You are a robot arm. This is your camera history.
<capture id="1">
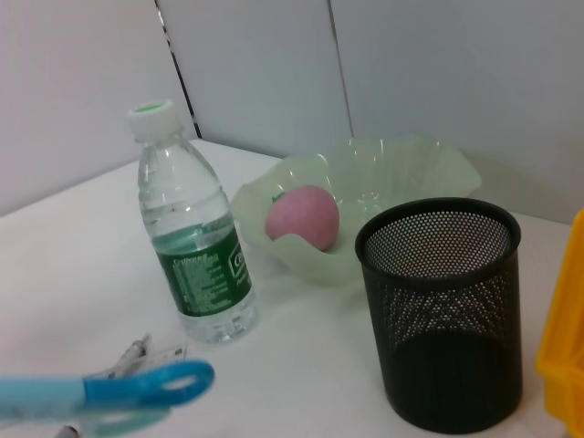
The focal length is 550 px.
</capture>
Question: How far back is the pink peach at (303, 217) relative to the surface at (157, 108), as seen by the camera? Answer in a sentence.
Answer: My estimate is 0.116 m.

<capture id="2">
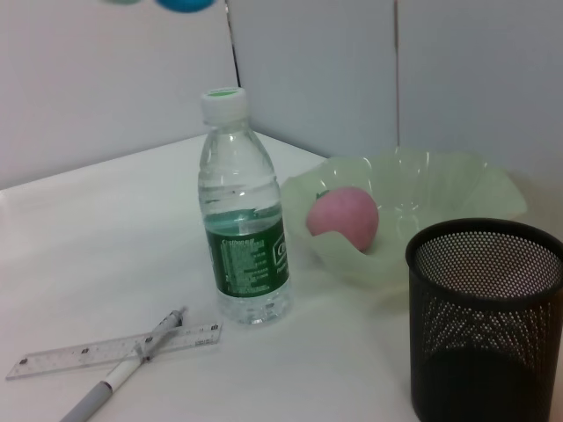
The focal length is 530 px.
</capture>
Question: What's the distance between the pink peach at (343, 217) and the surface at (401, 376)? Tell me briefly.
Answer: Around 0.155 m, point to point.

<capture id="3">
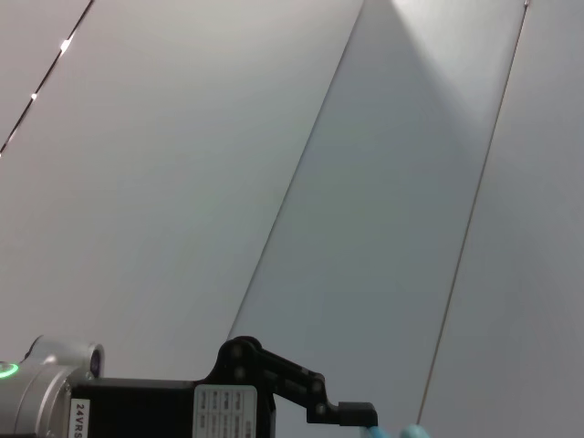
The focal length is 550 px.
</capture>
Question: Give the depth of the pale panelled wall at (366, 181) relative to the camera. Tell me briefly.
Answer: About 0.781 m from the camera.

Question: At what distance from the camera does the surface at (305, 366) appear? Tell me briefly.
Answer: Approximately 0.704 m.

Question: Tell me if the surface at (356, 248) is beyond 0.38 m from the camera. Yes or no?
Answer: yes

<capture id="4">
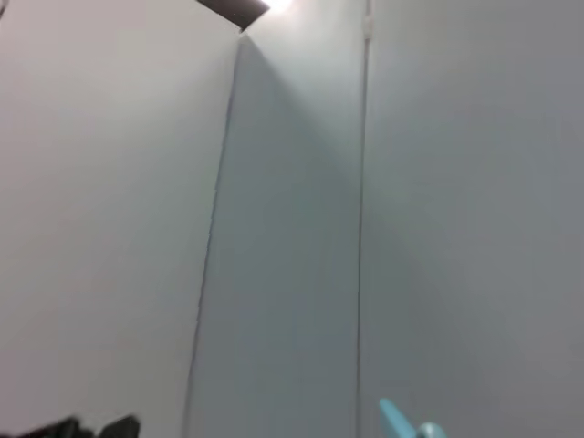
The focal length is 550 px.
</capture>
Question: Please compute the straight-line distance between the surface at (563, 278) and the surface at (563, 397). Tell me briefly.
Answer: About 0.095 m.

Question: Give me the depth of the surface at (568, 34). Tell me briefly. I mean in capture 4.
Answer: Looks like 0.520 m.

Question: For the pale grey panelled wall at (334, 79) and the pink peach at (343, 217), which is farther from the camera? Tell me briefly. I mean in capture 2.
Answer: Looks like the pale grey panelled wall.

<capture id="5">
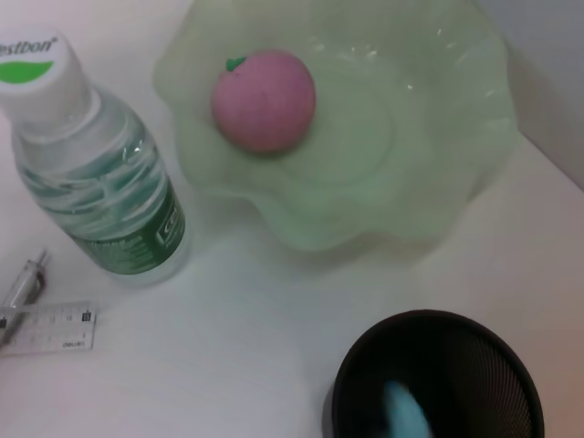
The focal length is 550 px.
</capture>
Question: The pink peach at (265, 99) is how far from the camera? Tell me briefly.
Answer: Somewhere near 0.327 m.

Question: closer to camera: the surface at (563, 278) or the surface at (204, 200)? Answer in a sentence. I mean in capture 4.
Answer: That's the surface at (563, 278).

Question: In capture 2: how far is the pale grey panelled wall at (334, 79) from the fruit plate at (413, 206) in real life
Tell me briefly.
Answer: Best guess: 0.216 m.

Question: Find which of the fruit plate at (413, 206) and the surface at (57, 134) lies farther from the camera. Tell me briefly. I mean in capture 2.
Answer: Probably the surface at (57, 134).

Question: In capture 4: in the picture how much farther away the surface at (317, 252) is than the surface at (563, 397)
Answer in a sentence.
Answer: It's 0.282 m deeper.

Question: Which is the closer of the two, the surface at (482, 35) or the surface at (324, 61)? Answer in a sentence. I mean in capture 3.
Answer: The surface at (482, 35) is closer.

